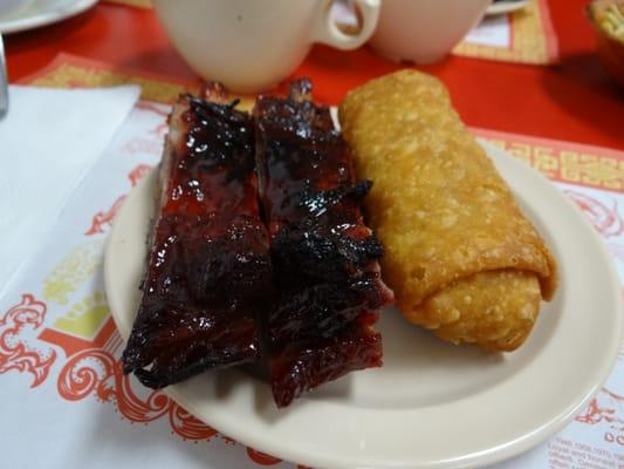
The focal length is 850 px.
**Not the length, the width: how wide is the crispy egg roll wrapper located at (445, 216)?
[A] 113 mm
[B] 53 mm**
B

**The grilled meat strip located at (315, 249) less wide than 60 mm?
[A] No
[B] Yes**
B

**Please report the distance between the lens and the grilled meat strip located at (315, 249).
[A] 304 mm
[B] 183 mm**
A

